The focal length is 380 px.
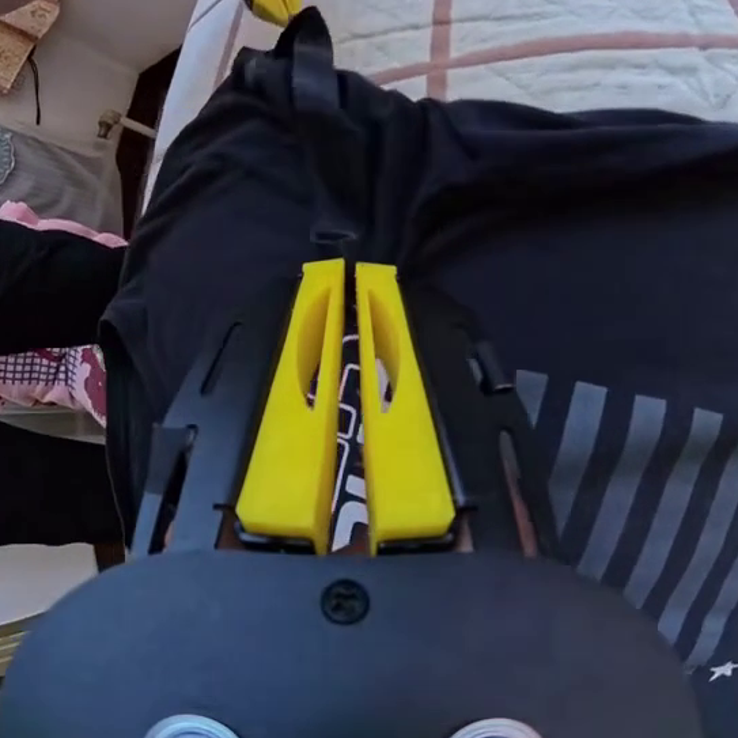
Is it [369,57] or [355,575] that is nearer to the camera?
[355,575]

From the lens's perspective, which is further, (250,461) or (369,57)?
(369,57)

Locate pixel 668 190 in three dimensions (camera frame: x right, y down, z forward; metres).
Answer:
(0.117, -0.064, 0.109)

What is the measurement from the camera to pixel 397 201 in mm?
158

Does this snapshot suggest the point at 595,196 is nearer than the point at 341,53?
Yes

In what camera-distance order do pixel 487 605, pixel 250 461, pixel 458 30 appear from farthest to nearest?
1. pixel 458 30
2. pixel 250 461
3. pixel 487 605

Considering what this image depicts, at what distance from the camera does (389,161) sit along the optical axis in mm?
153

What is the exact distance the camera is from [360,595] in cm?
5.2

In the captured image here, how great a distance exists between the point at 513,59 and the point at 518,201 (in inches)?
3.14

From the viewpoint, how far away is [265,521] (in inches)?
2.50

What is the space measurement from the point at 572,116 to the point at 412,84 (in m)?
0.087

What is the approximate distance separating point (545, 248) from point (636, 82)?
93mm

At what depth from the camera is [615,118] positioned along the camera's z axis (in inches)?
4.56

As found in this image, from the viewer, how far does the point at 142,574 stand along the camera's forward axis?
0.049 m

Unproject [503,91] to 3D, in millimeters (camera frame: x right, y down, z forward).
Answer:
(66, -128, 142)

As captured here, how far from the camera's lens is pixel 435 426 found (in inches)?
3.07

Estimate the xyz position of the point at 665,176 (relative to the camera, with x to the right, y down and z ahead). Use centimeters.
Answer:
(11.5, -6.9, 10.7)

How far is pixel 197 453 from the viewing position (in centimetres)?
7.0

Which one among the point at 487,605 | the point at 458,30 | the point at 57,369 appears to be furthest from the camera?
the point at 57,369

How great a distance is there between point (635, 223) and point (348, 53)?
0.622 feet

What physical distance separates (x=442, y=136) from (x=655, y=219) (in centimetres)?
9.7

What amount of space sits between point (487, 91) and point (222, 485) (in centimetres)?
19.2

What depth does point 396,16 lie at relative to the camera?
0.531 ft
